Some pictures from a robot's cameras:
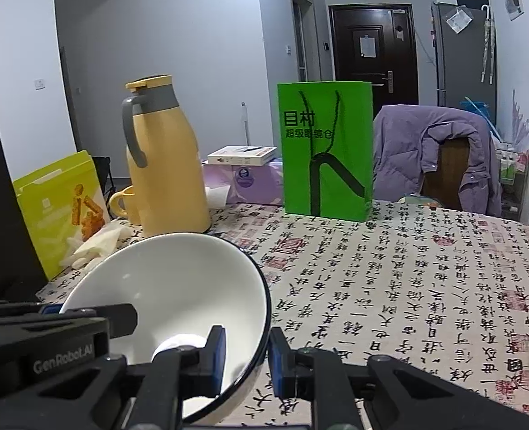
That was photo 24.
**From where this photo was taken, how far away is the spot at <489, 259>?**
Approximately 48.7 centimetres

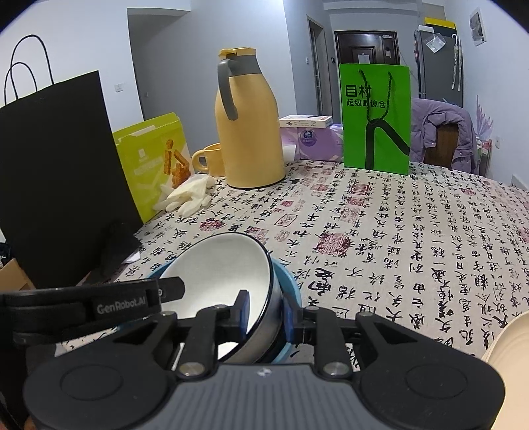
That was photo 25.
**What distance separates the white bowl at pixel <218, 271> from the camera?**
Approximately 18.7 centimetres

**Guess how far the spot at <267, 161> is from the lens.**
Approximately 51.6 centimetres

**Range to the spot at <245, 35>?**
Approximately 222.0 centimetres

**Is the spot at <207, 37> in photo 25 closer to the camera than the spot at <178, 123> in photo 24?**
No

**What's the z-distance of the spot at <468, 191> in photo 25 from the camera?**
Approximately 43.1 centimetres

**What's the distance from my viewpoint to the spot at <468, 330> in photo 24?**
Approximately 34.6 centimetres

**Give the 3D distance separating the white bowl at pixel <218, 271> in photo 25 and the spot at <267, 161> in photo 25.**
Approximately 38.3 centimetres

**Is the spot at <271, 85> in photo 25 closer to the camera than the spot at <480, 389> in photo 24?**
No

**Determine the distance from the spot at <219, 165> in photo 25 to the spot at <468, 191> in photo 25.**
Approximately 64.7 centimetres

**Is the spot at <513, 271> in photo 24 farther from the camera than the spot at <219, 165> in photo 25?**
No

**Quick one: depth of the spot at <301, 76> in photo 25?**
Approximately 257.1 centimetres

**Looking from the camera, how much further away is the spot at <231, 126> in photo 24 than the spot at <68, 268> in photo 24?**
Approximately 253.4 centimetres

